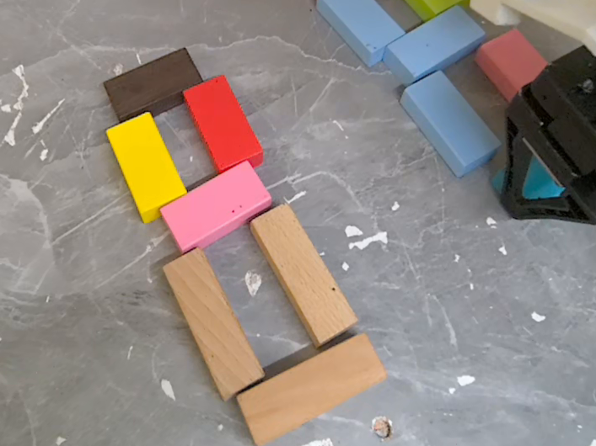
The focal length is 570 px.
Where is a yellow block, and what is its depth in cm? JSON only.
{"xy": [138, 144], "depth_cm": 34.7}
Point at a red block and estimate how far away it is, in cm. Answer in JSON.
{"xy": [211, 102], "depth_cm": 35.6}
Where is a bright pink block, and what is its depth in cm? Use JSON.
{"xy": [509, 60], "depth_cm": 35.8}
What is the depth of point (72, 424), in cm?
29.5
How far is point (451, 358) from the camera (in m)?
0.300
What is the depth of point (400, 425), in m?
0.288
